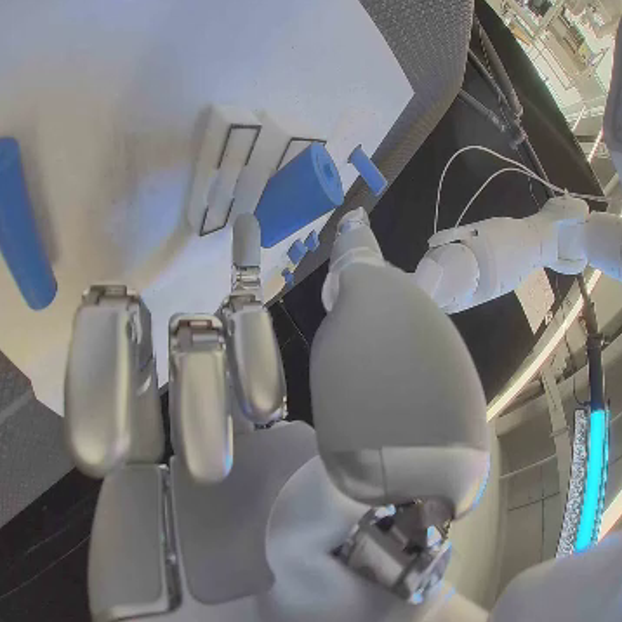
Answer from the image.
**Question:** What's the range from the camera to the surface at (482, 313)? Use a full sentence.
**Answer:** The surface at (482, 313) is at a depth of 94.5 cm.

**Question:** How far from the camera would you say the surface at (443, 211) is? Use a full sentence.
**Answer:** The distance between the lens and the surface at (443, 211) is 68.8 cm.

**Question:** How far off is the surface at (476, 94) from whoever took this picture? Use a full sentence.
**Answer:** The surface at (476, 94) lies at roughly 49.0 cm from the camera.

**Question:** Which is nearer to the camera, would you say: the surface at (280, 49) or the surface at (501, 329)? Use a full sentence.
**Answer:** When the surface at (280, 49) and the surface at (501, 329) are compared by distance to the camera, the closer is the surface at (280, 49).

